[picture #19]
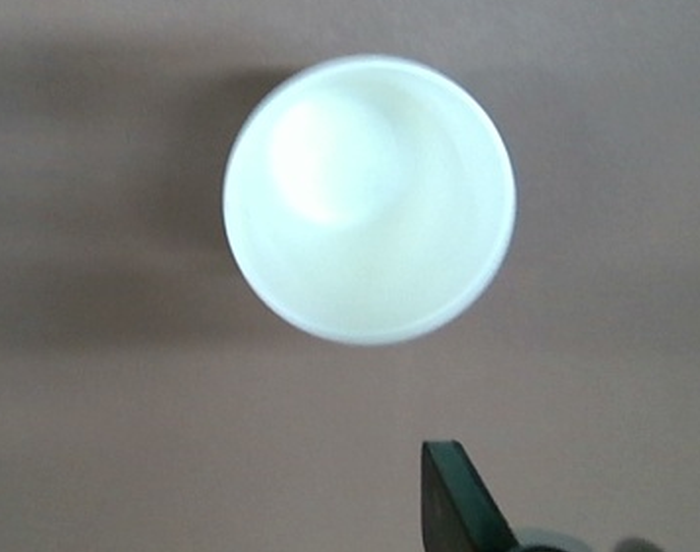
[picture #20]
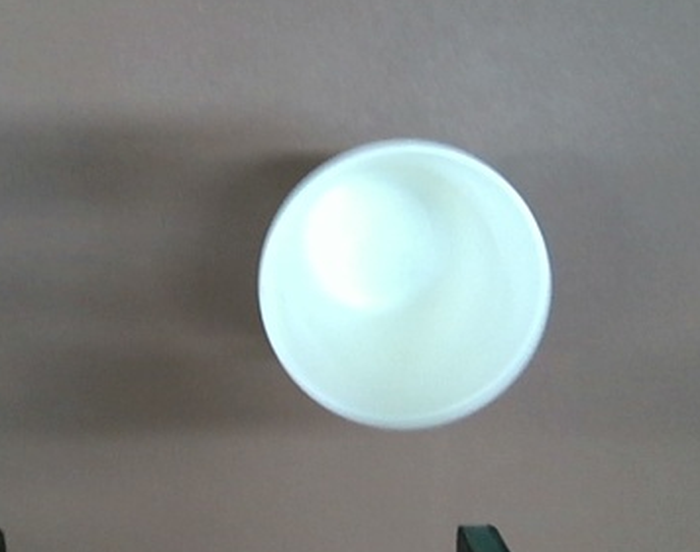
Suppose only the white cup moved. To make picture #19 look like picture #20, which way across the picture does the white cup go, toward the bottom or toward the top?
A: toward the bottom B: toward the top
A
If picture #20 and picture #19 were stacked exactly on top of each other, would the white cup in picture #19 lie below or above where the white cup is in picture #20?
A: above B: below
A
